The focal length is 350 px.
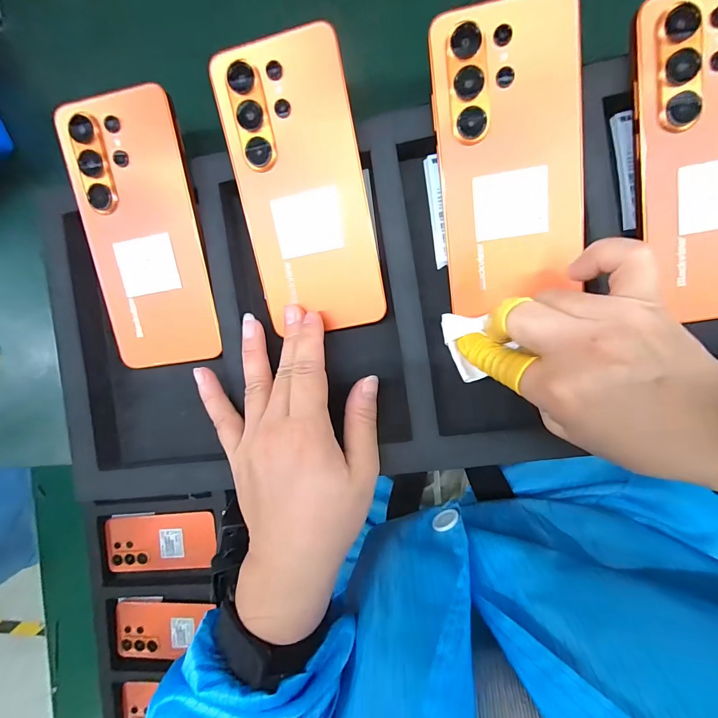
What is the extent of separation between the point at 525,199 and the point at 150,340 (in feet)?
0.85

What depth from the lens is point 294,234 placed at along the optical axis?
0.725 ft

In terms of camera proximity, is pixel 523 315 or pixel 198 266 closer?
pixel 523 315

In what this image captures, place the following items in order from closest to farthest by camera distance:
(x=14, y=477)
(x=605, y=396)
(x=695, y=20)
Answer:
(x=605, y=396) → (x=695, y=20) → (x=14, y=477)

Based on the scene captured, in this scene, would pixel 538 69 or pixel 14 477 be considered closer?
pixel 538 69

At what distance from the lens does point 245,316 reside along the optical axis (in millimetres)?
227

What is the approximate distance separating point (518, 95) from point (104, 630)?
77.4 cm

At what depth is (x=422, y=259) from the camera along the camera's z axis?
0.23 metres

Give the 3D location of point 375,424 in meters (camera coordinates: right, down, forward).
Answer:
(0.010, 0.040, 0.215)

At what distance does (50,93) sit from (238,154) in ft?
0.71

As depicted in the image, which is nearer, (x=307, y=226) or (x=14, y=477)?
(x=307, y=226)

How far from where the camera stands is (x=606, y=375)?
0.492ft

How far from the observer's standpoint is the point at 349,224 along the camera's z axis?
0.712ft

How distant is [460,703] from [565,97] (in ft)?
0.95

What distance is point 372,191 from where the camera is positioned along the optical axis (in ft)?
0.71

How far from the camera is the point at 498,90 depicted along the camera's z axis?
7.68 inches

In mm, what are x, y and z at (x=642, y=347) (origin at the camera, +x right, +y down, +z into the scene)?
(122, -5, 152)

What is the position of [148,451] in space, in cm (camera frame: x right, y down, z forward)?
(-15.8, 6.9, 26.7)

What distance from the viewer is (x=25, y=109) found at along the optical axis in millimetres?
289

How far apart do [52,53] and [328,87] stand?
256 mm

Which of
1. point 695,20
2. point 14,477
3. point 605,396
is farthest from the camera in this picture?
point 14,477

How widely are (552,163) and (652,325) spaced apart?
0.11 m

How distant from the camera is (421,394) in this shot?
0.22 m
